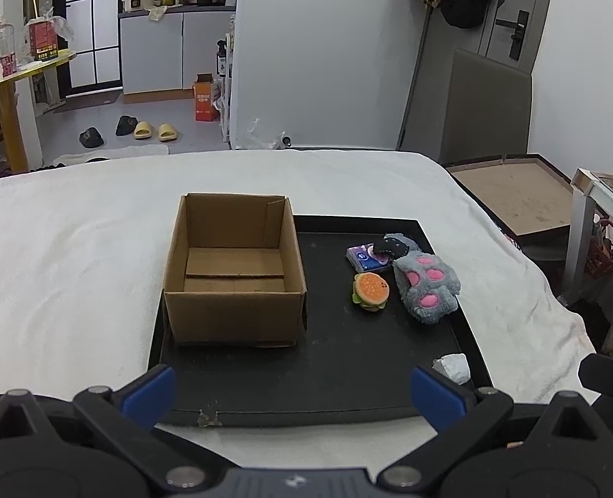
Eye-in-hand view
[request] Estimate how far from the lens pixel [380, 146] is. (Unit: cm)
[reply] approx. 205.9 centimeters
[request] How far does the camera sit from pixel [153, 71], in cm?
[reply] approx. 247.2 centimeters
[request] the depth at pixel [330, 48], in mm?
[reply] approx. 1647 millimeters
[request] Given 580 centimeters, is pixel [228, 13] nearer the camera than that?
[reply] yep
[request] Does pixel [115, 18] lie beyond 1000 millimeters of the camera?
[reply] yep
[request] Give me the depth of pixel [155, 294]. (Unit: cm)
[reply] approx. 50.3 centimeters
